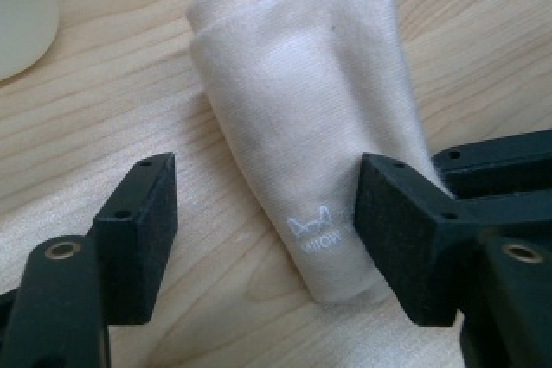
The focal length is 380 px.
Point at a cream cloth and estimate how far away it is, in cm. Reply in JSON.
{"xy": [296, 52], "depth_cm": 9.8}
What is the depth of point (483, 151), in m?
0.117
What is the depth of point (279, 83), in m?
0.098
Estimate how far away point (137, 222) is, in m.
0.068
